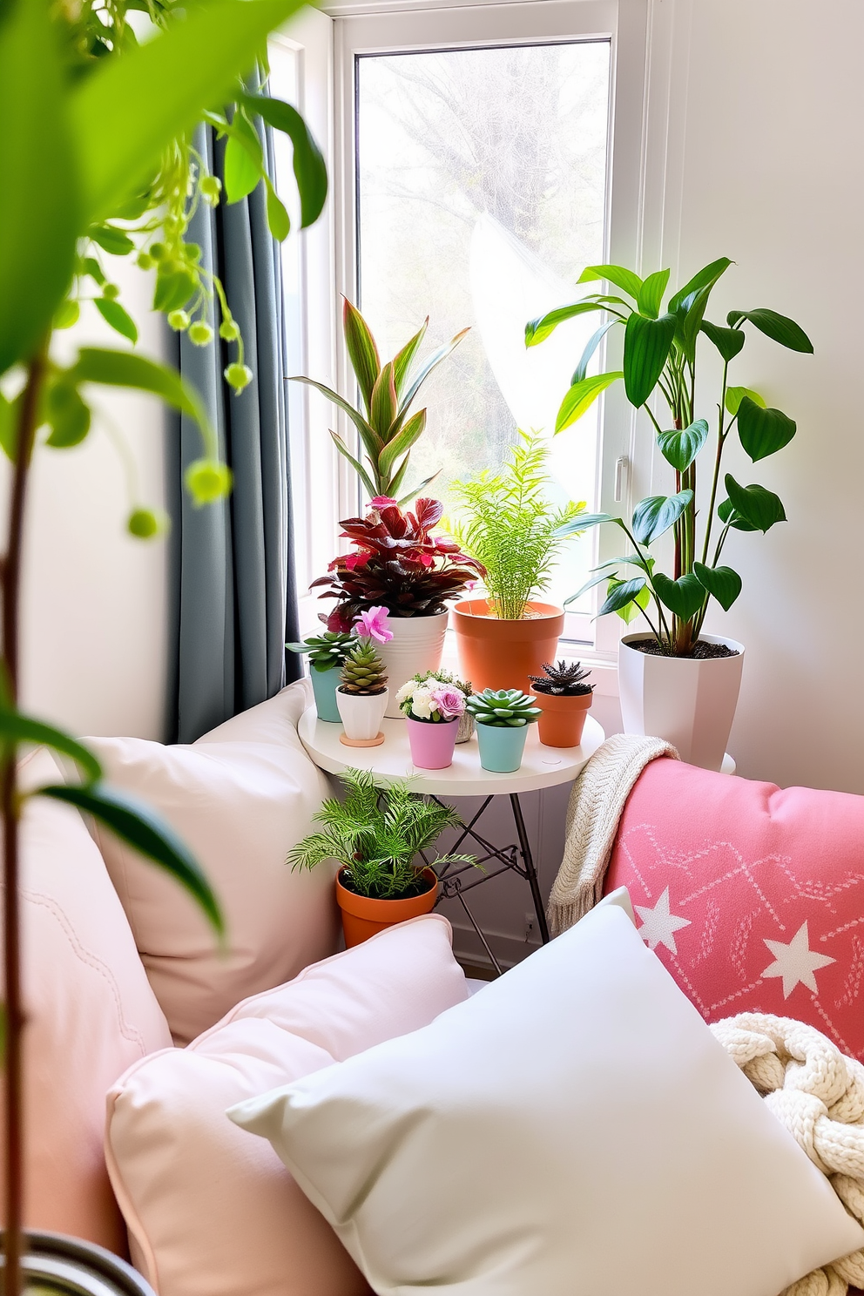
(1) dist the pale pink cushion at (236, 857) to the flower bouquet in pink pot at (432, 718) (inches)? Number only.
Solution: 14.5
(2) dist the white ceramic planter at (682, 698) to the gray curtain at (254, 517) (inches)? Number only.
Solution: 29.2
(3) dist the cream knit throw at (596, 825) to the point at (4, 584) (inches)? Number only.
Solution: 51.2
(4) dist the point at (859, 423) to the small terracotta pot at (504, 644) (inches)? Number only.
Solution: 26.7
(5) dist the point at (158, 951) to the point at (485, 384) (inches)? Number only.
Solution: 50.5
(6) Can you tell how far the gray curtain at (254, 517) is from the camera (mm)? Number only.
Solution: 2246
